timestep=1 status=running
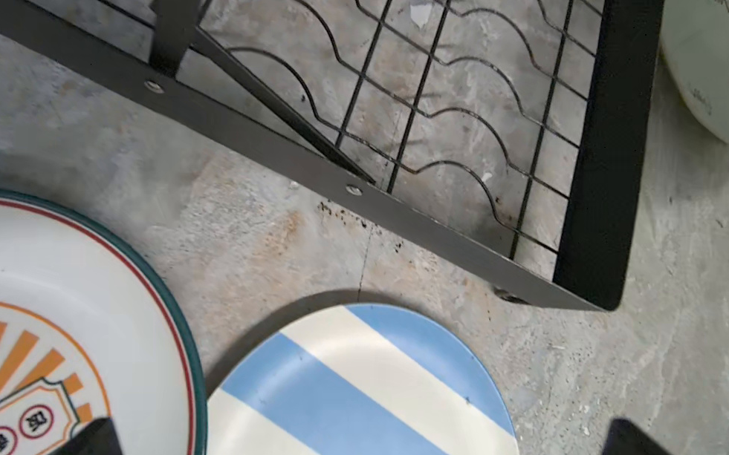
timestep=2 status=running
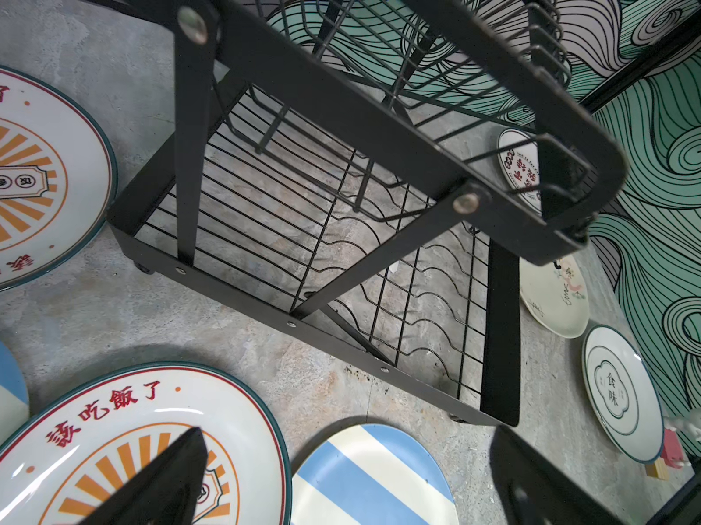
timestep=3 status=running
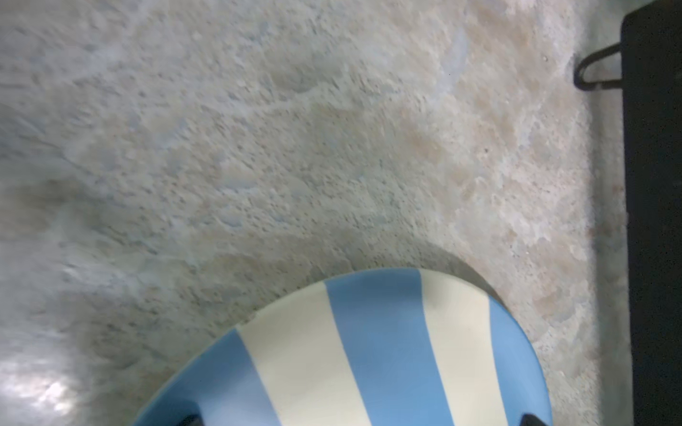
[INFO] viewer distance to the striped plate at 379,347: 11.4 cm
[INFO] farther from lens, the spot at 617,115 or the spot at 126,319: the spot at 617,115
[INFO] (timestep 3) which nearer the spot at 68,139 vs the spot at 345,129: the spot at 68,139
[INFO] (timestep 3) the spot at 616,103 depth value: 18.2 cm
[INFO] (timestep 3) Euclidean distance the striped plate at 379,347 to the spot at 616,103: 19.1 cm
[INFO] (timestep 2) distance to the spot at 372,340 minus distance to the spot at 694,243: -24.5 cm
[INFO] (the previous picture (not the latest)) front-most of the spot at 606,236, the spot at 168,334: the spot at 168,334
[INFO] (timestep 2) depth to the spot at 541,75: 8.4 cm
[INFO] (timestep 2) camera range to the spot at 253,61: 8.9 cm
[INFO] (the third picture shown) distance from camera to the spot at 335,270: 11.8 cm
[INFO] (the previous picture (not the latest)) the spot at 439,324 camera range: 38.5 cm
